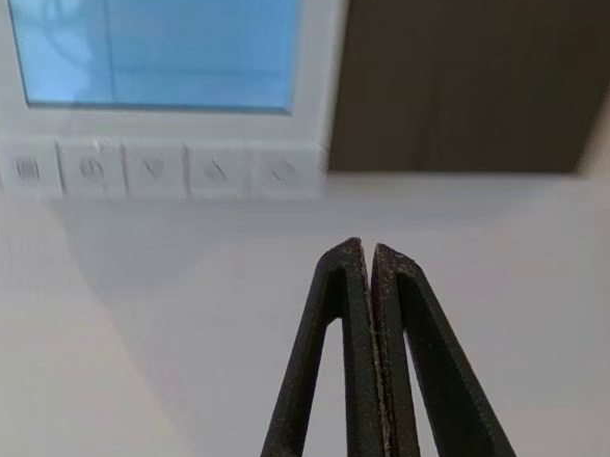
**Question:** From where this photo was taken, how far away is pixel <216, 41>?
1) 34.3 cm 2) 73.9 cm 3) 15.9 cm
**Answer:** 3)

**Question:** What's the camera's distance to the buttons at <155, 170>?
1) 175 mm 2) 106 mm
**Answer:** 1)

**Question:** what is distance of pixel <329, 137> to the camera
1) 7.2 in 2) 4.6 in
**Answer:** 1)

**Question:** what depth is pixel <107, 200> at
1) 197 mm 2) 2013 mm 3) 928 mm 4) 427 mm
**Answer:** 1)

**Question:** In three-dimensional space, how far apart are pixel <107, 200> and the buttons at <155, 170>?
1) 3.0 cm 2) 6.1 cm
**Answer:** 1)

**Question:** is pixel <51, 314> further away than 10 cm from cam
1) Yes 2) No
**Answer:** 1)

